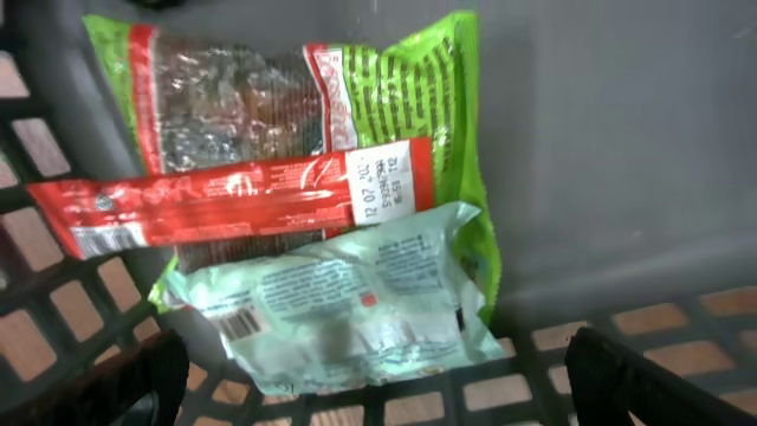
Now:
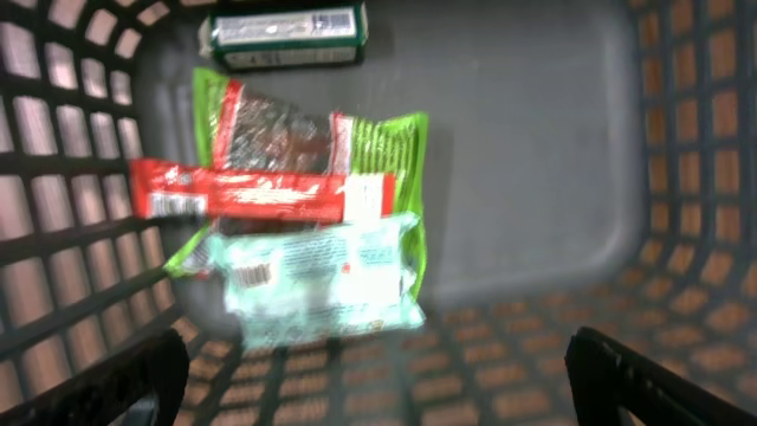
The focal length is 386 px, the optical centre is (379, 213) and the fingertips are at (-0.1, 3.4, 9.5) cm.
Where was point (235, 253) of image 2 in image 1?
[204, 296]
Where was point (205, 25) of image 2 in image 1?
out of view
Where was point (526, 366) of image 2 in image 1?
out of view
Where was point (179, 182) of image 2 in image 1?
[97, 208]
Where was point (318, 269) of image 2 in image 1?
[325, 307]
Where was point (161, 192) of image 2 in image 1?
[80, 225]
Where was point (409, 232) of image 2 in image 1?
[468, 224]
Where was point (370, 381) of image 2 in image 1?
out of view
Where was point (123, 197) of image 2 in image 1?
[51, 233]
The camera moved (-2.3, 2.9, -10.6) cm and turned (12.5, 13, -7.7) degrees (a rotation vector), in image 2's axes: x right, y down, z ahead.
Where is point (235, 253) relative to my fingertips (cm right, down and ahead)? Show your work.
In image 1: (204, 296)
Lens distortion: small
Corrected for the turn = (204, 296) rotated by (-12.5, -13, 7.7) degrees = (45, 374)
Shift in x = 45 - 235 = -190 px
Pixels from centre = 45 - 379 = -334 px
Depth = (focal length × move right - pixels from centre × move ahead) / shift = (386 × (-2.3) - (-334) × (-10.6)) / (-190) = (-887.8 - 3540.4) / (-190) = -4428.2 / (-190) = 23.3 cm
Right of the camera = (x - centre x) × depth / focal length = (235 - 379) × 23.3 / 386 = -8.7 cm
Down from the camera = (y - centre y) × depth / focal length = (253 - 213) × 23.3 / 386 = 2.4 cm
Offset = (right, down, depth) - fingertips = (-8.7, 2.4, 23.3) - (-0.1, 3.4, 9.5) = (-8.6, -1.0, 13.8) cm
Between the fingers? no
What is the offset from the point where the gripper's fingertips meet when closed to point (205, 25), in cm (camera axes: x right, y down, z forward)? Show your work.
In image 1: out of view, so can't triangulate
Estimated depth ≈ 23.2 cm
Right of the camera ≈ -10.6 cm
Down from the camera ≈ -11.5 cm
Offset = (right, down, depth) - fingertips = (-10.6, -11.5, 23.2) - (-0.1, 3.4, 9.5) = (-10.5, -14.9, 13.7) cm
Between the fingers? no
